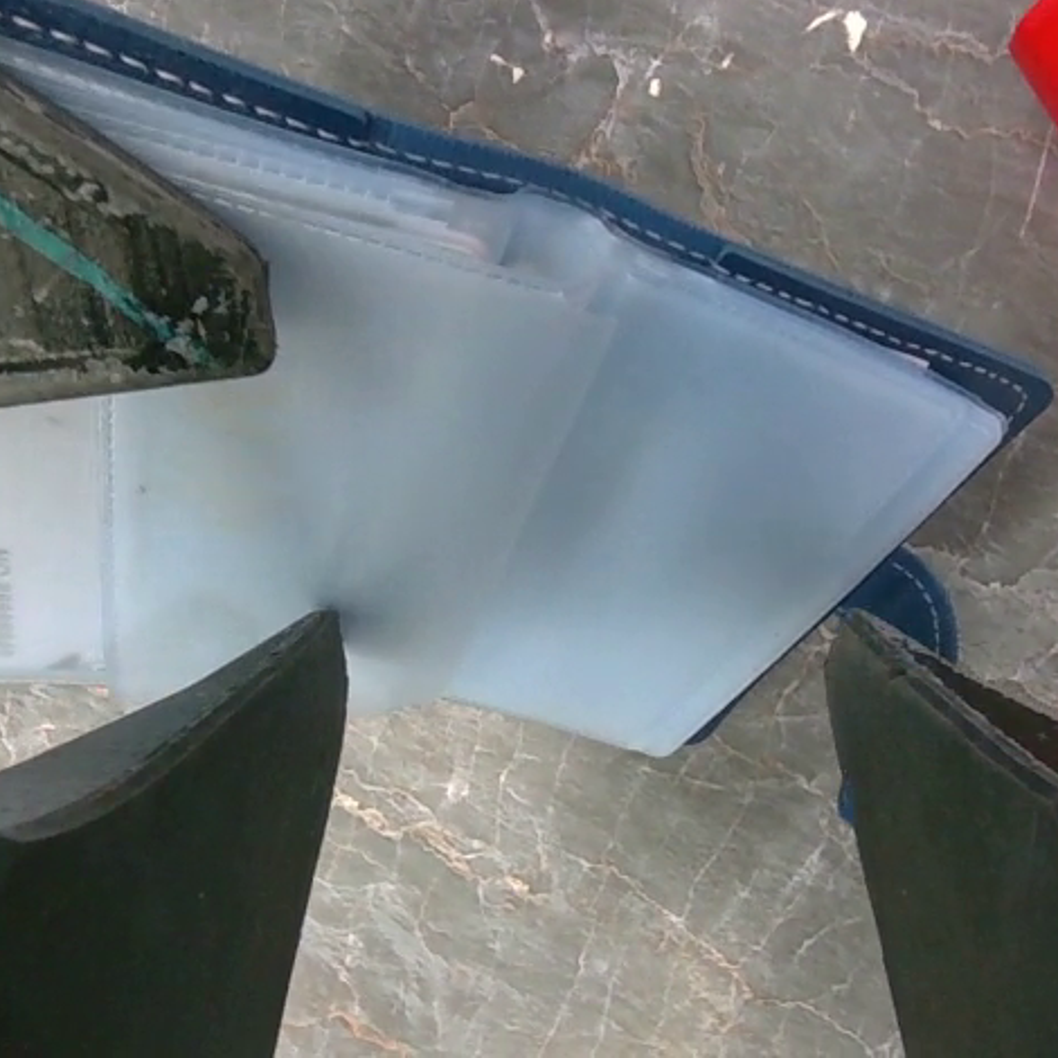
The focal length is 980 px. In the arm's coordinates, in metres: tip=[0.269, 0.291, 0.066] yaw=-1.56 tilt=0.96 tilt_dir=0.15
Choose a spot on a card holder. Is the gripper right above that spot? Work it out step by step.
Card holder: at (590, 440)
Going straight down, the gripper lands at: (588, 629)
Gap right in the image ≈ 0.005 m
Gap up in the image ≈ 0.026 m
Image right, in the arm's axes = (cos(yaw), sin(yaw)) = (cos(-1.56), sin(-1.56)) = (0.011, -1.000)
Image up, in the arm's axes = (-sin(yaw), cos(yaw)) = (1.000, 0.011)
Move = gap right × image right + gap up × image up = 0.005 × (0.011, -1.000) + 0.026 × (1.000, 0.011) = (0.026, -0.005) m
New position = tip + move = (0.269, 0.291) + (0.026, -0.005) = (0.295, 0.286) m
Distance to move = √(0.026² + (-0.005)²) = 0.026 m
Lined up (within 0.02 m)? 0.026 ≥ 0.02, so no
